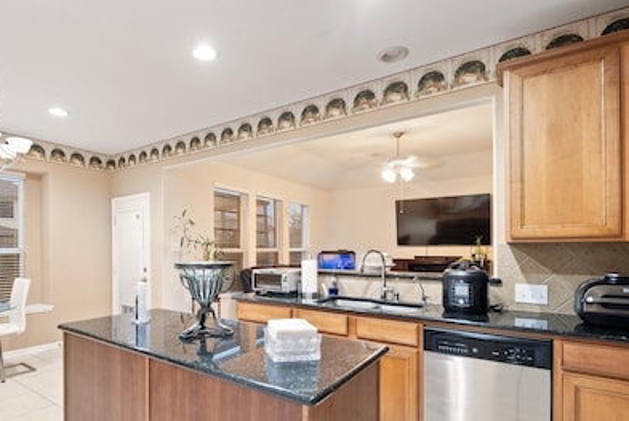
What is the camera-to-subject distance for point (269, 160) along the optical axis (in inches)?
234

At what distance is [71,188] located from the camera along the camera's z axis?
4.69 m

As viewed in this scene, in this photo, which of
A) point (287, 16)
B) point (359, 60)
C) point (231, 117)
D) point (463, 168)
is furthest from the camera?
point (463, 168)

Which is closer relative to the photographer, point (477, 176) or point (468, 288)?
point (468, 288)

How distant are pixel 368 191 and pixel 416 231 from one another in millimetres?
1384

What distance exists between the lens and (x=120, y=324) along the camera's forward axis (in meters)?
1.82

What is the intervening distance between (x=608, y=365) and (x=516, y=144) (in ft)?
4.21

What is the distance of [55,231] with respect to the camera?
14.6 ft

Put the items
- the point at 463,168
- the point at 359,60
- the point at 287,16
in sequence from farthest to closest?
the point at 463,168, the point at 359,60, the point at 287,16

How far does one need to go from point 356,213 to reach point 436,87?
196 inches

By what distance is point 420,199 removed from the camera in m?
7.09

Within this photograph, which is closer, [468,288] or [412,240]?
[468,288]

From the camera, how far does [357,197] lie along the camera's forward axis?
8.01 meters

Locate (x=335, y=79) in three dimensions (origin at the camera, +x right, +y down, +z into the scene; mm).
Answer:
(126, -1048, 3272)

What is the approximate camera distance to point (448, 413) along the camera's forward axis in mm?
2296

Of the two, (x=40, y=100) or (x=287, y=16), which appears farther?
(x=40, y=100)

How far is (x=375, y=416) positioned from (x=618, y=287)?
157cm

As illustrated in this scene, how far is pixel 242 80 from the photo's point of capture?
3174 mm

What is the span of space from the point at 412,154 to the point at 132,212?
4.40 m

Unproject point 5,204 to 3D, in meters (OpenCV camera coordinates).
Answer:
(-3.87, -0.08, 4.19)

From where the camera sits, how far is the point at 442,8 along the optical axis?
2.44m

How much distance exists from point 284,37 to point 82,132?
9.71ft

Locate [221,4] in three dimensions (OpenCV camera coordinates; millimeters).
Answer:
(-549, -1148, 2197)
